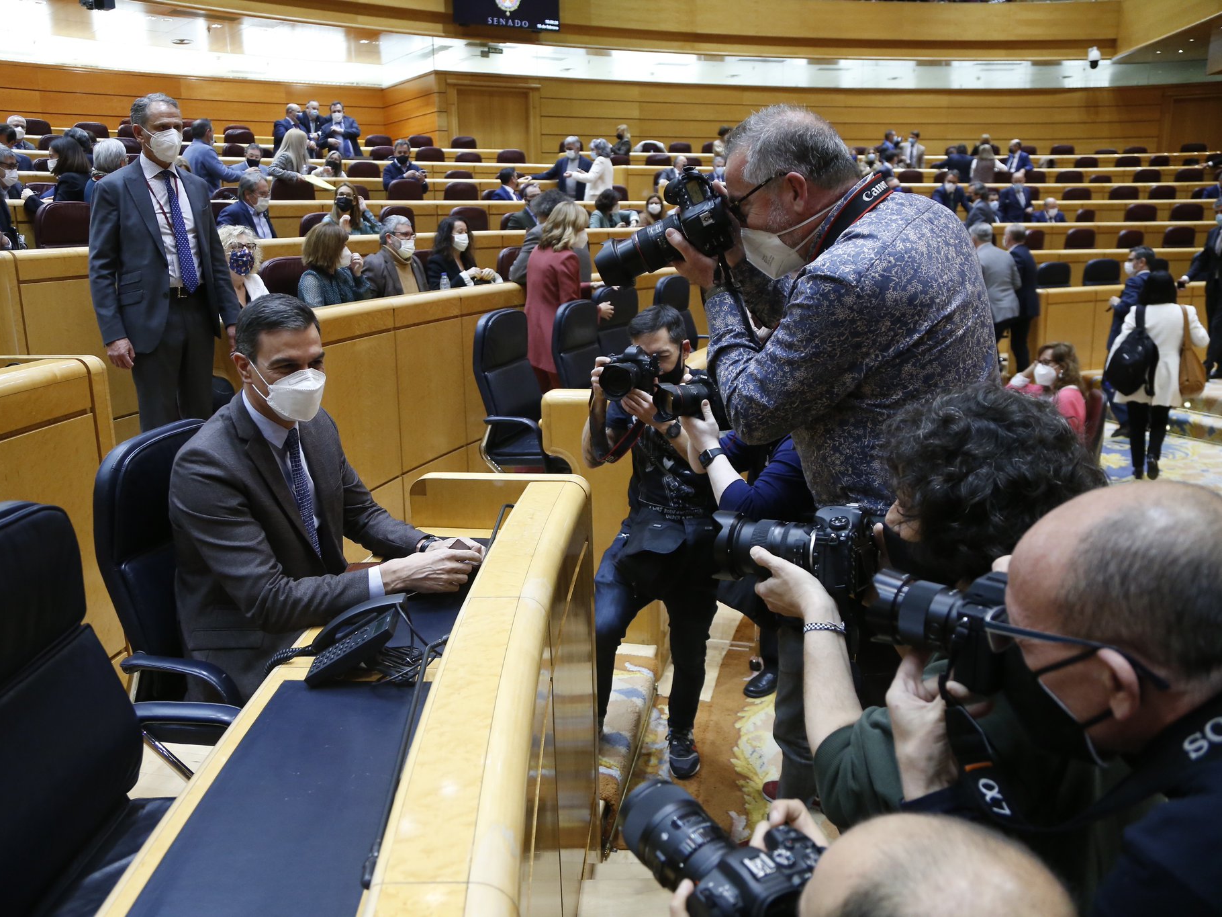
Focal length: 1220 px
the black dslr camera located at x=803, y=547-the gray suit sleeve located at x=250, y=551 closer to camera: The black dslr camera.
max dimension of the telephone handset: 0.6 ft.
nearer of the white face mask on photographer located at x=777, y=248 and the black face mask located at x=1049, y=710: The black face mask.
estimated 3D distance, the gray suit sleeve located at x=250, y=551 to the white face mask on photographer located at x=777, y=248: 3.5 ft.
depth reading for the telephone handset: 5.9 ft.
